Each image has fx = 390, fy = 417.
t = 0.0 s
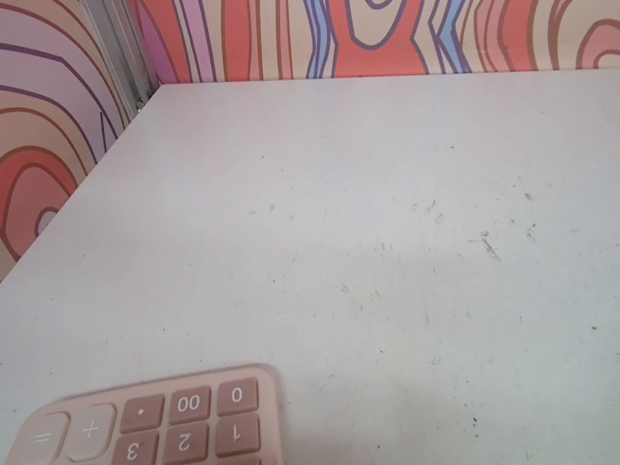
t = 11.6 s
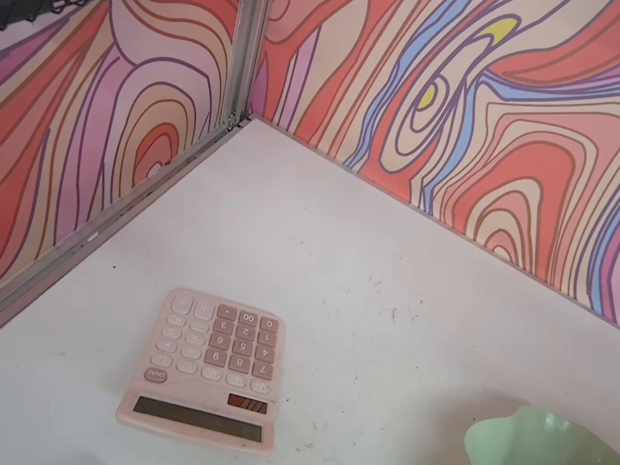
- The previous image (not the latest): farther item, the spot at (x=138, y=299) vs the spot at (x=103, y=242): The spot at (x=103, y=242).
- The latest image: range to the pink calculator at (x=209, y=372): 31.9 centimetres.
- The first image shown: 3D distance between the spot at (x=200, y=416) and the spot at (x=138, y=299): 9.8 centimetres.
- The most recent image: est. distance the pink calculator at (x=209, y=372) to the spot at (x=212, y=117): 44.5 centimetres.
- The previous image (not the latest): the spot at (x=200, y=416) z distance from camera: 16.1 centimetres.
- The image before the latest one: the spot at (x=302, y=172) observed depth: 30.8 centimetres.
